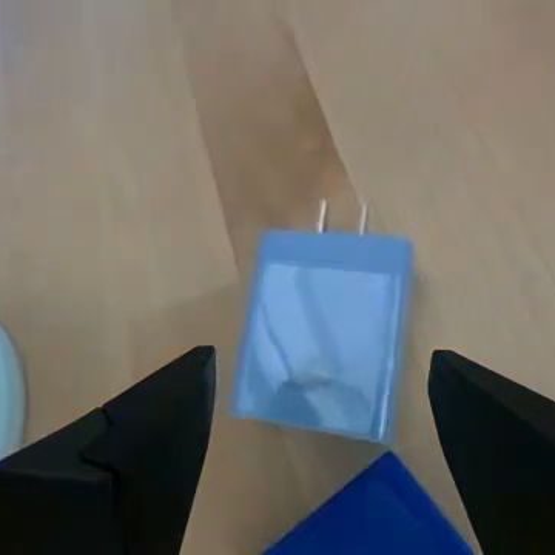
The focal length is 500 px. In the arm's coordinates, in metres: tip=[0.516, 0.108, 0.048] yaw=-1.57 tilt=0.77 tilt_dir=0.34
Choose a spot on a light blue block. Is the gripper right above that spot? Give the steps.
Light blue block: at (329, 295)
Going straight down, the gripper lands at: (340, 385)
Offset right in the image ≈ -0.001 m
Offset up in the image ≈ 0.024 m
Image right, in the arm's axes = (cos(yaw), sin(yaw)) = (cos(-1.57), sin(-1.57)) = (0.001, -1.000)
Image up, in the arm's axes = (-sin(yaw), cos(yaw)) = (1.000, 0.001)
Move = offset right · image right + offset up · image up = -0.001 · (0.001, -1.000) + 0.024 · (1.000, 0.001) = (0.024, 0.001) m
Goal = tip + move = (0.516, 0.108) + (0.024, 0.001) = (0.540, 0.109) m
Distance to move = √(0.024² + 0.001²) = 0.024 m
Lined up (within 0.02 m)? 0.024 ≥ 0.02, so no
